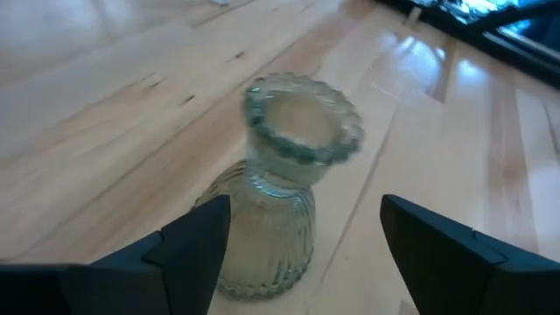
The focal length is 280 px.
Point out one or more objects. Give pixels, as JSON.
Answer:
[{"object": "glass holder", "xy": [280, 206]}]

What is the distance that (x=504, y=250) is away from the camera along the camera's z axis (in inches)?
2.51

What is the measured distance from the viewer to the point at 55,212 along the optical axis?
0.140 m

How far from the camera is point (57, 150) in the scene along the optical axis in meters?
0.159

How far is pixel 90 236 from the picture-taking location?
138 millimetres

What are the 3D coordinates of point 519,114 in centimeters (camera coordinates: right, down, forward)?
(30.8, -6.0, 36.2)

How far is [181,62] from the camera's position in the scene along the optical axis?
23.5 centimetres

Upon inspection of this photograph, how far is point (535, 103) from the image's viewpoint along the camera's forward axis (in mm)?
402

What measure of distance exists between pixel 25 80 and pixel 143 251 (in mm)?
193

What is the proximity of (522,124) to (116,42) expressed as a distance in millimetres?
453

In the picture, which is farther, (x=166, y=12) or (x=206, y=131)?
(x=166, y=12)

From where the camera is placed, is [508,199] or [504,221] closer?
[504,221]

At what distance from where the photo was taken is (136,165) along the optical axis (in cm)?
16.8

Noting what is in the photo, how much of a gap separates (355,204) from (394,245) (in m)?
0.101

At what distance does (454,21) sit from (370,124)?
32.5 centimetres

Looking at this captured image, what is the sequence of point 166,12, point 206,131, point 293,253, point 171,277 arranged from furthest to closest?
point 166,12 > point 206,131 > point 293,253 > point 171,277

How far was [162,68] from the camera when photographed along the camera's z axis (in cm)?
22.4

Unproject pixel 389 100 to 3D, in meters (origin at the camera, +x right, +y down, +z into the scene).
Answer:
(0.112, -0.062, 0.292)
